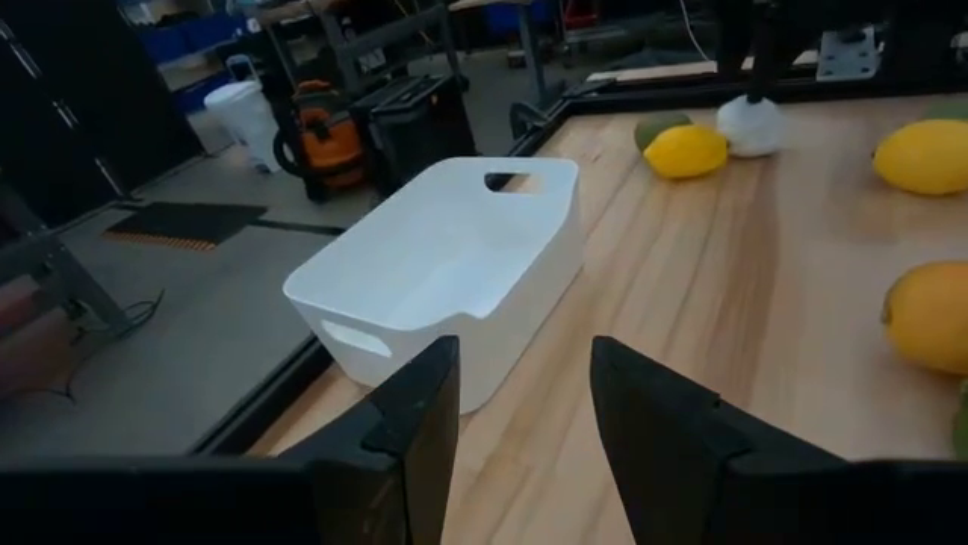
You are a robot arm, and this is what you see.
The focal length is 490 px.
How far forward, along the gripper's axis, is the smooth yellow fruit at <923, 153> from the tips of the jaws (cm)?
About 25.0 centimetres, forward only.
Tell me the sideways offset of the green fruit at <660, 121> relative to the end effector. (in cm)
Around 15.8 centimetres right.
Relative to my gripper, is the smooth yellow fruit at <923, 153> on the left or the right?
My answer: right.
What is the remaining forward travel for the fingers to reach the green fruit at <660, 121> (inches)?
Looks like 16.0 inches.
